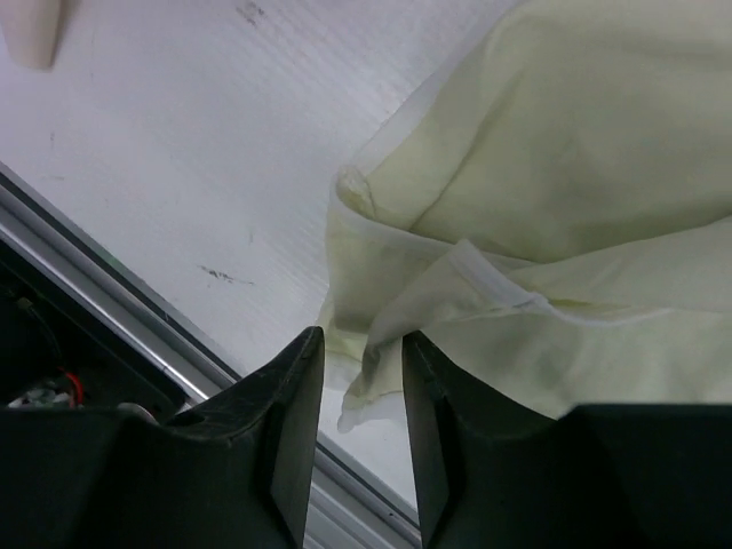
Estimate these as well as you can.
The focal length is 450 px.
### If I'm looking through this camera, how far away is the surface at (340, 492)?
Roughly 0.25 metres.

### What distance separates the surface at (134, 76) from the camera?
Roughly 0.17 metres.

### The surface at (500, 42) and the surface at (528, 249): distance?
Roughly 0.06 metres.

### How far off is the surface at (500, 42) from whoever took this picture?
Roughly 0.12 metres.

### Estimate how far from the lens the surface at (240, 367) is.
Roughly 0.23 metres.

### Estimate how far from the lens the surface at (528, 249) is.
Roughly 0.15 metres.

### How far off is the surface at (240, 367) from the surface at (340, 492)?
Roughly 0.09 metres.

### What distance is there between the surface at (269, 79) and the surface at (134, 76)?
Roughly 0.06 metres.

